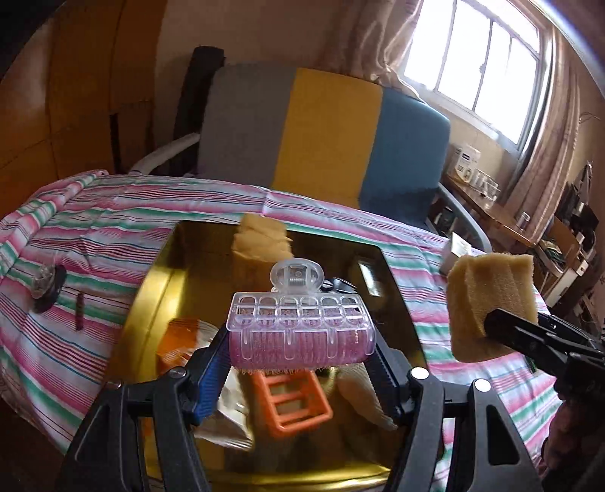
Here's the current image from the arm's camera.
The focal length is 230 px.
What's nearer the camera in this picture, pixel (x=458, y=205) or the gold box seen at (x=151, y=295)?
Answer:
gold box seen at (x=151, y=295)
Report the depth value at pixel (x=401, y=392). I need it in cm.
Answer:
6.5
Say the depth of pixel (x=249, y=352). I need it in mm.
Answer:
95
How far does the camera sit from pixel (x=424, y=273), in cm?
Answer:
36.8
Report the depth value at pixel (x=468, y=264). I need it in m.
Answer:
0.111
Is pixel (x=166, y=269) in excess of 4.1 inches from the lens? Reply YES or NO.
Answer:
YES
